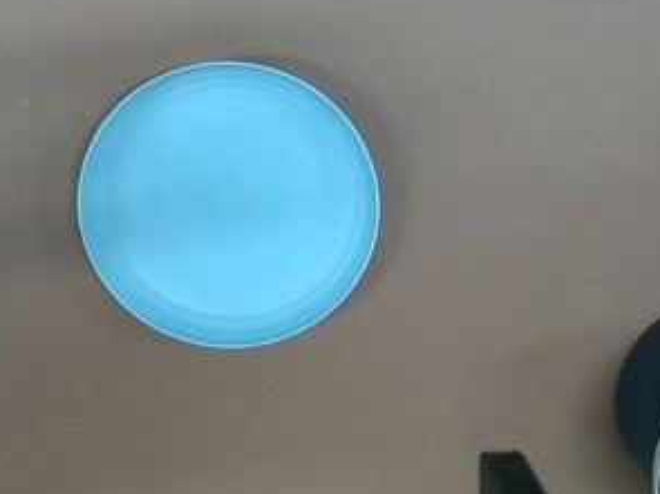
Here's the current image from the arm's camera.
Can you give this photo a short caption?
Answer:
A round, light blue plate sits on a plain brownish-grey surface.
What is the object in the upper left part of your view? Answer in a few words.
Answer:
A round plate
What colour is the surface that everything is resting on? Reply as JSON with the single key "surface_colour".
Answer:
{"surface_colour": "brownish grey"}
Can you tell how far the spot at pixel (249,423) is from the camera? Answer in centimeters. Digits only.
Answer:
65.4
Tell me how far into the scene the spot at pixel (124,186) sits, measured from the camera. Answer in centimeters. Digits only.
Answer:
57.9
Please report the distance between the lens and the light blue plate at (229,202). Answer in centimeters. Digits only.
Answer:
59.0
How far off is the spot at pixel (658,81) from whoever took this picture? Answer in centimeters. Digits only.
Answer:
57.3
